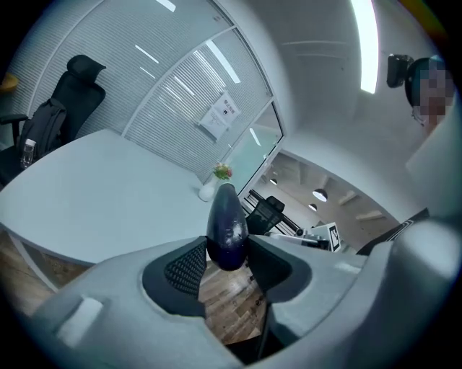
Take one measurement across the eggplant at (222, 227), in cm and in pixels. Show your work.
Actual span: about 4.0 cm
Edges: (207, 227), (247, 227)
Apparent span = 247 - 207 = 40 px
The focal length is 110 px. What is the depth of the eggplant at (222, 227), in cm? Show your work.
Distance = focal length * actual span / apparent span = 110 * 4.0 / 40 = 11.0 cm
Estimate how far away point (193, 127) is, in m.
1.056
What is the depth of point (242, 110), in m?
1.283
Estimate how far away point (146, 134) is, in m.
0.812
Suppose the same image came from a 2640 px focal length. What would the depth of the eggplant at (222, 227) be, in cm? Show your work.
Distance = focal length * actual span / apparent span = 2640 * 4.0 / 40 = 264.0 cm
